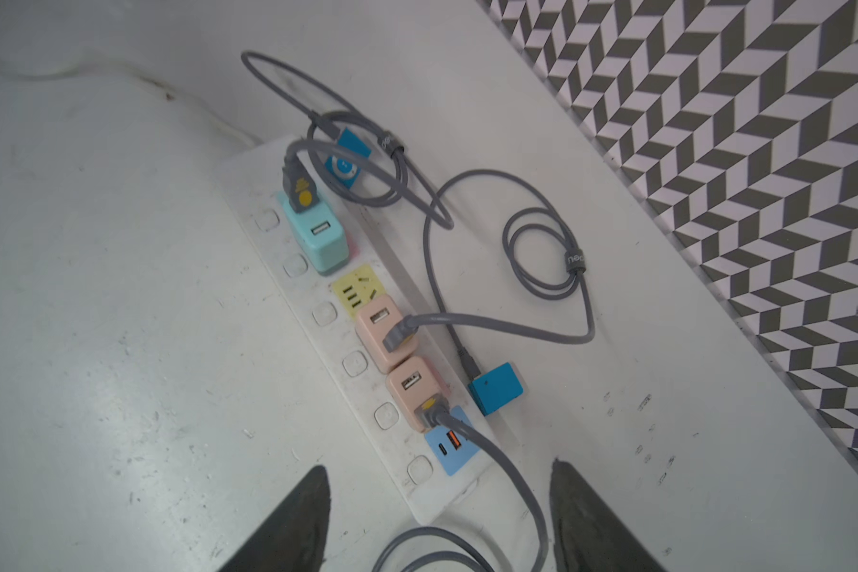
the depth at the pink adapter near (413, 392)? Answer in mm. -> About 223mm.
In which direction and by how much should the end effector translate sideways to align with the pink adapter near (413, 392)? Answer in mm. -> Around 11mm left.
After going 80mm forward, am I still short of the white power strip near (289, 277)? -> Yes.
Align with the white power strip near (289, 277): left or right? -> Confirmed: left.
